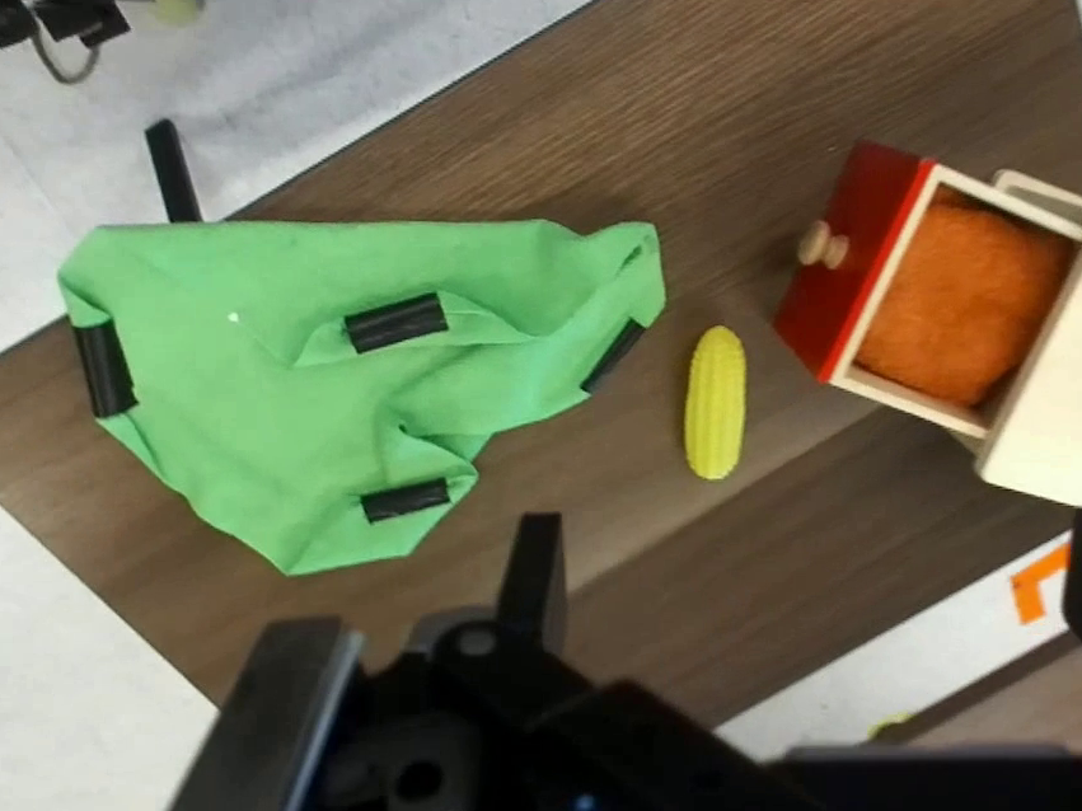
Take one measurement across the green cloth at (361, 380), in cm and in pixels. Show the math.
Real span ≈ 18.4 cm
Endpoints: (361, 225), (362, 560)
Span in pixels = √((362 − 361)² + (560 − 225)²) = 335 px
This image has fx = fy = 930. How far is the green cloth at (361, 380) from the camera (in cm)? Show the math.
Distance = focal length × real span ÷ span in pixels = 930 × 18.4 ÷ 335 = 51.1 cm
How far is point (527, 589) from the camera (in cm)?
12.9
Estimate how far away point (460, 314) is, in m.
0.485
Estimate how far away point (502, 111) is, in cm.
45.2
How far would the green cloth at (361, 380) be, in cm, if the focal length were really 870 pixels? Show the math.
Distance = focal length × real span ÷ span in pixels = 870 × 18.4 ÷ 335 = 47.8 cm
